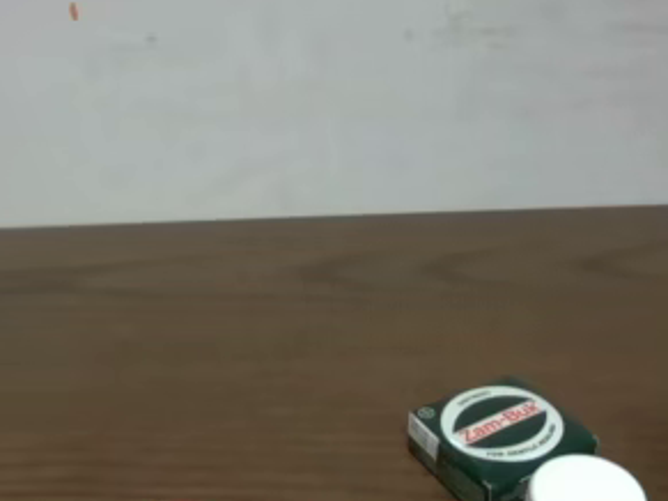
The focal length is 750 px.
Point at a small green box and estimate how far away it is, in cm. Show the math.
Pixel: (492, 430)
Opposite edges: (448, 485), (540, 396)
Apparent size = √((540 - 448)² + (485 - 396)²) = 128 px
Actual size ≈ 6.3 cm
Distance from the camera = focal length × actual size / apparent size = 750 × 6.3 / 128 = 36.9 cm
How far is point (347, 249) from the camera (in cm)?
57.4
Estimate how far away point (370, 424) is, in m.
0.394
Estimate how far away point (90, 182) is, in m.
0.623
